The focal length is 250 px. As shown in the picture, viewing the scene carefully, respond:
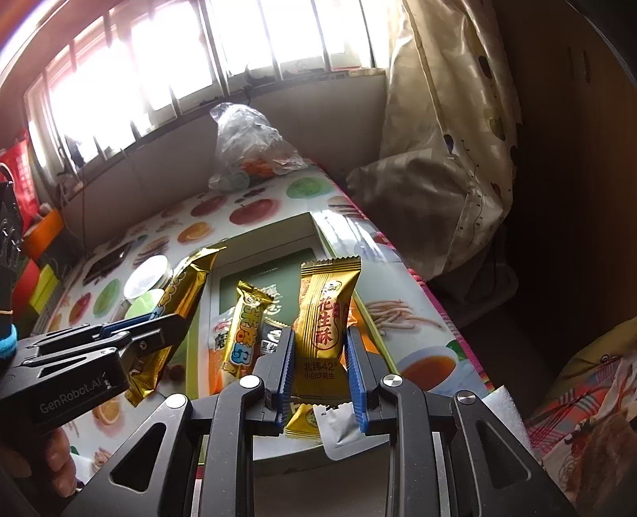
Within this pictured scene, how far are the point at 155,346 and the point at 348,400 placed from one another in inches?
4.24

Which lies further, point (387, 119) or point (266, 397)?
point (387, 119)

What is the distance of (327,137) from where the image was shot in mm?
605

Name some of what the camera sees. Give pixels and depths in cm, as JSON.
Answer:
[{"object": "peanut candy packet", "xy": [325, 314], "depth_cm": 11.8}]

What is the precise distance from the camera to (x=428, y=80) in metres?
0.368

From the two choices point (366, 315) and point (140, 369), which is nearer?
point (140, 369)

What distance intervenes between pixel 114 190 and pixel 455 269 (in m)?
0.965

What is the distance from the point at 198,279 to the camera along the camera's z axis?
0.160 m

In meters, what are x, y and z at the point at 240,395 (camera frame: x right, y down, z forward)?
(-0.025, 0.041, 0.070)

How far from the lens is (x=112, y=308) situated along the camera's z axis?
11.82 inches

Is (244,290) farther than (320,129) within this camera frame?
No

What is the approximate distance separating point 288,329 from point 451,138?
511 millimetres

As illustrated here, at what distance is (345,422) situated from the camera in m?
0.117

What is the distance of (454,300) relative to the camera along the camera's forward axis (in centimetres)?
56.2

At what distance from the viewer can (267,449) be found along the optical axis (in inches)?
5.47

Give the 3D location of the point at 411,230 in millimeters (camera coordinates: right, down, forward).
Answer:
(226, -95, 551)

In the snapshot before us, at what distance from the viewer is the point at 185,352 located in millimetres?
212
